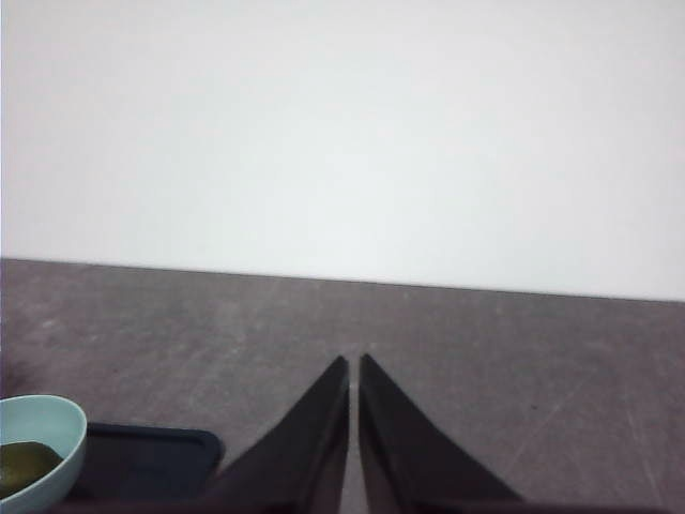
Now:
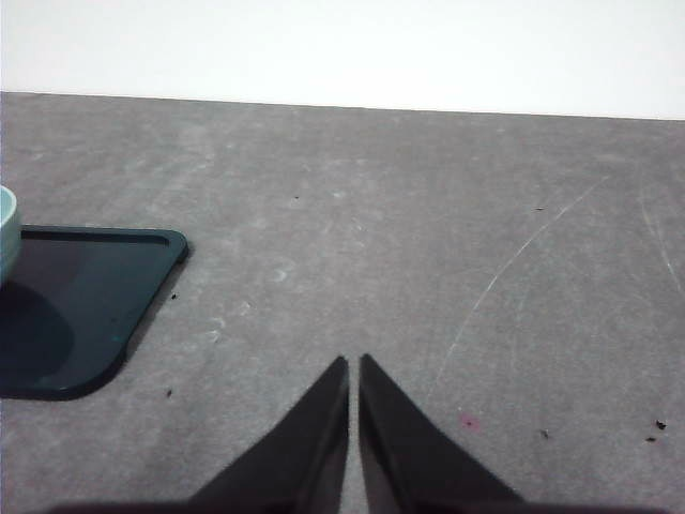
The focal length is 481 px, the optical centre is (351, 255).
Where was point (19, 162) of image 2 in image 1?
[76, 345]
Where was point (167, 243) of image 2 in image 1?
[203, 446]
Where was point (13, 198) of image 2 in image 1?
[83, 417]
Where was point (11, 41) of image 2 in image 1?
[75, 221]
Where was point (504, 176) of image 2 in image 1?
[502, 366]
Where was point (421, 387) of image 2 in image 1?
out of view
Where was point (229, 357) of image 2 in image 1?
out of view
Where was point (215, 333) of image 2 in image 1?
out of view
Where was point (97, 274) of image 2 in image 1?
[143, 480]
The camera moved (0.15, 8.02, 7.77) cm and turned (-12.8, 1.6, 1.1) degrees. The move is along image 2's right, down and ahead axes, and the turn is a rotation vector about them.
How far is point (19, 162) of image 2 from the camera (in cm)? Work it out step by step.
Match in image 1: (76, 345)
Lens distortion: small
Without the rotation = (76, 345) rotated by (12.8, -1.6, -1.1) degrees = (64, 242)
Shift in y = 242 − 162 = 80 px
Pixels from centre = 242 − 255 = -13 px
Depth = (focal length × move down − pixels from centre × move ahead) / shift = (481 × 8.02 − (-13) × 7.77) / 80 = (3857.62 − (-101.01)) / 80 = 3958.63 / 80 = 49.5 cm
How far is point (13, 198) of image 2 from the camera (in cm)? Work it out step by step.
Match in image 1: (83, 417)
Lens distortion: small
Without the rotation = (83, 417) rotated by (12.8, -1.6, -1.1) degrees = (81, 311)
Shift in y = 311 − 198 = 113 px
Pixels from centre = 311 − 255 = 56 px
Depth = (focal length × move down − pixels from centre × move ahead) / shift = (481 × 8.02 − 56 × 7.77) / 113 = (3857.62 − 435.12) / 113 = 3422.5 / 113 = 30.3 cm
